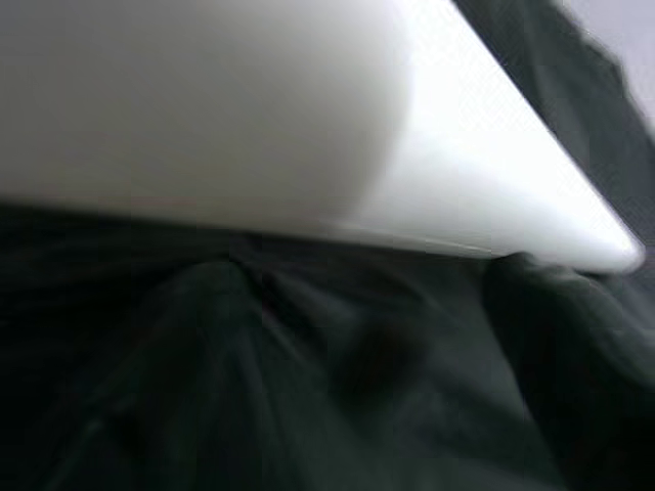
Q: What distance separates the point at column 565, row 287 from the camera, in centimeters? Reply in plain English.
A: The depth of the point at column 565, row 287 is 6.8 centimeters.
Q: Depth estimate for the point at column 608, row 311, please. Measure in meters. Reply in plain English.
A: Looking through the camera, the point at column 608, row 311 is about 0.064 meters away.
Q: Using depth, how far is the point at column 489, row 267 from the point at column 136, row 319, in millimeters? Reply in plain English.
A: In the real scene, the point at column 489, row 267 and the point at column 136, row 319 are separated by 73 millimeters, point to point.
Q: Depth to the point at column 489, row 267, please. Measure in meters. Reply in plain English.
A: The range from the camera to the point at column 489, row 267 is 0.095 meters.
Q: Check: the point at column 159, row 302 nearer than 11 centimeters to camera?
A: Yes.
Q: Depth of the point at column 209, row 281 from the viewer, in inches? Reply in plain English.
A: The camera is separated from the point at column 209, row 281 by 3.2 inches.
